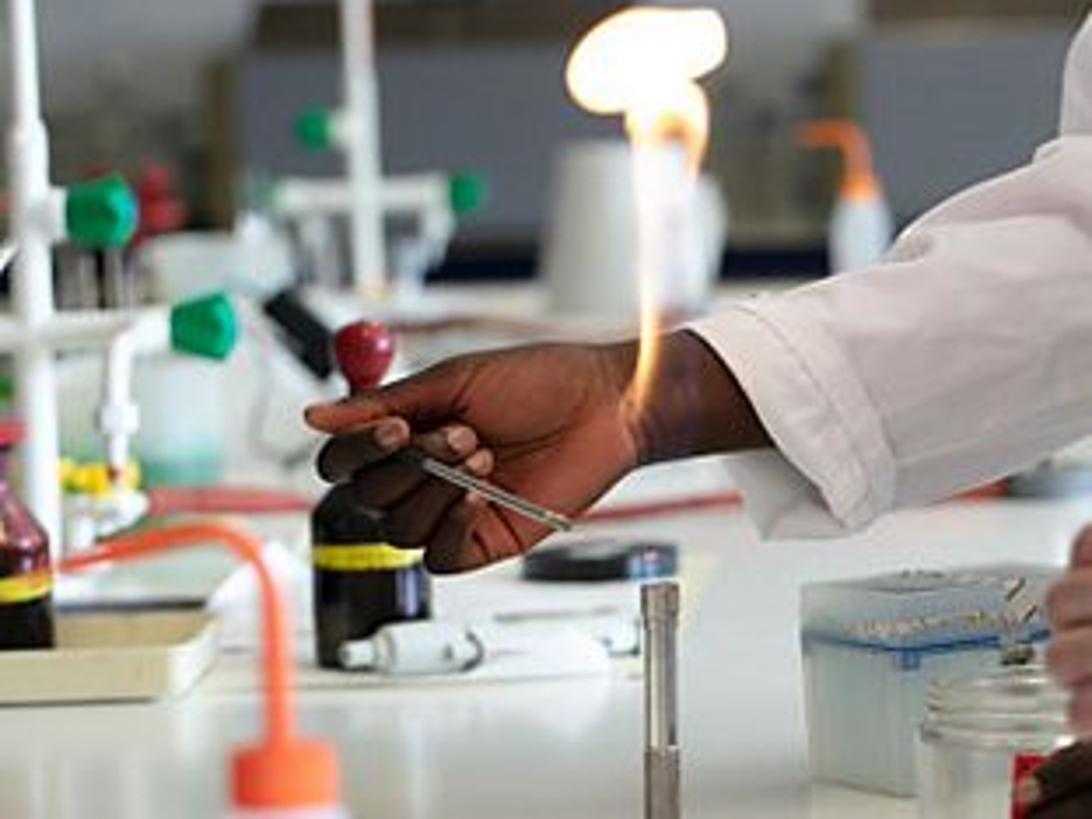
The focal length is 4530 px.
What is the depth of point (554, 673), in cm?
211.7
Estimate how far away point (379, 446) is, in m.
1.86
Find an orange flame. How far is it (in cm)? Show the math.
Location: (656, 127)
Opposite edges: (638, 411), (652, 8)
Size in pixels = sqrt((652 - 638)**2 + (411 - 8)**2) = 403 px
Physical size ~ 16.8 cm
Distance from the camera = focal length * physical size / size in pixels = 4530 * 16.8 / 403 = 188.8 cm
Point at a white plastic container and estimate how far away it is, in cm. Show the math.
Location: (901, 659)
Opposite edges: (810, 740), (1027, 565)
Size in pixels = sqrt((1027 - 810)**2 + (740 - 565)**2) = 279 px
Physical size ~ 11.4 cm
Distance from the camera = focal length * physical size / size in pixels = 4530 * 11.4 / 279 = 185.1 cm
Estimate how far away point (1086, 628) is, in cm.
150.2
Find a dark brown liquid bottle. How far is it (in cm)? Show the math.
Location: (362, 537)
Opposite edges: (341, 666), (362, 323)
Size in pixels = sqrt((362 - 341)**2 + (666 - 323)**2) = 344 px
Physical size ~ 16.3 cm
Distance from the camera = focal length * physical size / size in pixels = 4530 * 16.3 / 344 = 214.6 cm
